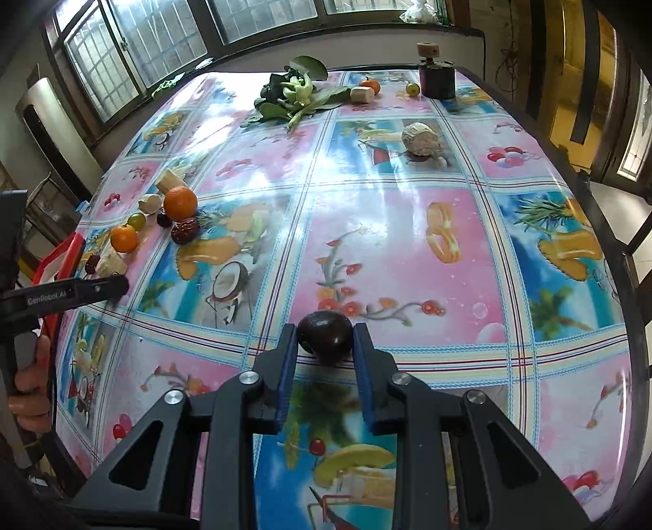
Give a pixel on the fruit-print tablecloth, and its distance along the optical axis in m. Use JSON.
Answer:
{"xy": [387, 228], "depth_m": 0.166}

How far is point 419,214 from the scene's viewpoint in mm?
167

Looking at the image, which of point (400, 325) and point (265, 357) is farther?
point (400, 325)

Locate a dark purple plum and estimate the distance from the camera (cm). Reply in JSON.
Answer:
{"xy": [325, 337], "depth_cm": 11.0}

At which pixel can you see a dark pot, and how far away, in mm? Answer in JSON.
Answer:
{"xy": [438, 82], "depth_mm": 262}

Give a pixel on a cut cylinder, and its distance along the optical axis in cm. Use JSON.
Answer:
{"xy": [362, 94], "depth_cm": 29.2}

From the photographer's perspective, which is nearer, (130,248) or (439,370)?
(439,370)

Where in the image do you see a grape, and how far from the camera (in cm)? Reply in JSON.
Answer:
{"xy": [413, 88], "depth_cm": 28.9}

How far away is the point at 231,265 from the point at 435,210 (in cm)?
15.5

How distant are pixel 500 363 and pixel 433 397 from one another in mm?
70

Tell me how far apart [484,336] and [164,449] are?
0.478 feet

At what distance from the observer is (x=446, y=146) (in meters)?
0.21

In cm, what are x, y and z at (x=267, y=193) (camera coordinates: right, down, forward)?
(-5.1, -6.8, 21.8)

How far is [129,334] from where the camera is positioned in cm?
16.5

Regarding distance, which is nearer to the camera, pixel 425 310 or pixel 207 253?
pixel 425 310

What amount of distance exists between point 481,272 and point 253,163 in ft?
0.81

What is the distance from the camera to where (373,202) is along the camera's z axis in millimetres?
183

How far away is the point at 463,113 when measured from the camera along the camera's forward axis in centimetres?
24.5

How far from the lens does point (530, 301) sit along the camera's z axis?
112 millimetres

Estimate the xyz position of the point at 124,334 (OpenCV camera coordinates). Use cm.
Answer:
(-17.7, 5.8, 16.7)

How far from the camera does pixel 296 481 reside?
0.303 feet

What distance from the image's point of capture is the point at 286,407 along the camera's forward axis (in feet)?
0.25
